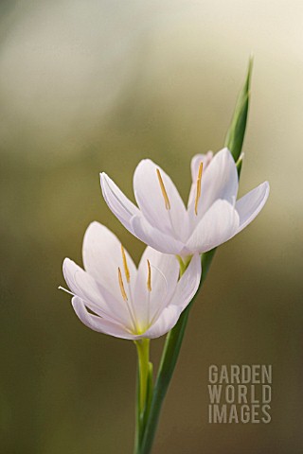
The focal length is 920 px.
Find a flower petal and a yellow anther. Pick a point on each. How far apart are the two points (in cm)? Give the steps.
Flower petal: at (177, 300), depth ≈ 28.8 cm
Yellow anther: at (198, 187), depth ≈ 30.1 cm
Offset across the image ≈ 3.7 cm
Depth offset = 30.1 − 28.8 = 1.3 cm
Distance = √(offset across the image² + depth offset²) = √(3.7² + 1.3²) = 3.9 cm
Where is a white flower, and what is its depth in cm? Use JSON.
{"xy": [199, 213], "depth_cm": 29.9}
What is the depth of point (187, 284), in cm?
28.6
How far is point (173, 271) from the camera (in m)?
0.297
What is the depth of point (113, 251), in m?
0.318
